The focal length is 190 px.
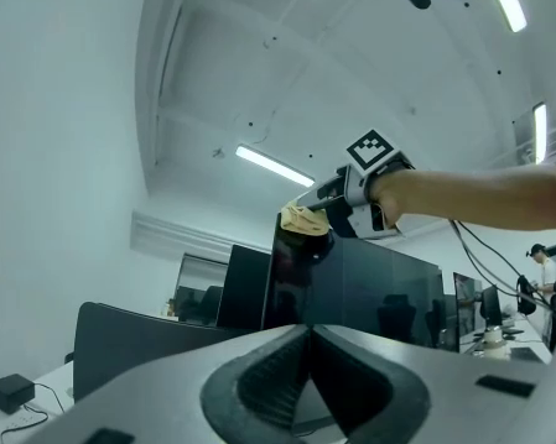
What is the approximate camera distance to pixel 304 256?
1.046ft

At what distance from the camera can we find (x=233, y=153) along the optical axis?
3.117m

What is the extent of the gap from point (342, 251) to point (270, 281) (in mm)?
163

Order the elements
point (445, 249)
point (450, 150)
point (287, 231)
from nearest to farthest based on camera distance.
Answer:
point (287, 231) → point (450, 150) → point (445, 249)

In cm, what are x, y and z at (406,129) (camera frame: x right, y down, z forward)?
(183.6, -139.7, 219.3)

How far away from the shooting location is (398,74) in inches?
63.93

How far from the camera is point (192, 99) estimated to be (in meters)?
2.360

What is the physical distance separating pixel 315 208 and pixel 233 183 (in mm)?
3639

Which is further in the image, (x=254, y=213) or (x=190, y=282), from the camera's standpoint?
(x=254, y=213)

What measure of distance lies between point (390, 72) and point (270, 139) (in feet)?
6.294

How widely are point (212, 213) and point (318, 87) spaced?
266.0 cm

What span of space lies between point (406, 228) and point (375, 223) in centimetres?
470.8

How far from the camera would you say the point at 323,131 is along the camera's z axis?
2.585 metres

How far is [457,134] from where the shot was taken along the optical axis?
1.938 m

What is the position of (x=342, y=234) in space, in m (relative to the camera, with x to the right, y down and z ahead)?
(0.109, 0.021, 0.304)

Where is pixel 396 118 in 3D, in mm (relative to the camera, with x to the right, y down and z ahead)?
(1606, -1485, 2102)

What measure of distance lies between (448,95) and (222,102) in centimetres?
307.0

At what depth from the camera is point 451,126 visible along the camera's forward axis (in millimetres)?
1894

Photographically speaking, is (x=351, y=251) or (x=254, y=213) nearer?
(x=351, y=251)

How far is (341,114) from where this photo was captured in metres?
2.290

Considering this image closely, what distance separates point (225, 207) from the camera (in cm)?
356.0

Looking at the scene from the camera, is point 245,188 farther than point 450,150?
Yes

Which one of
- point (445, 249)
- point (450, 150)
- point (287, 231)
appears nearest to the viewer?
point (287, 231)
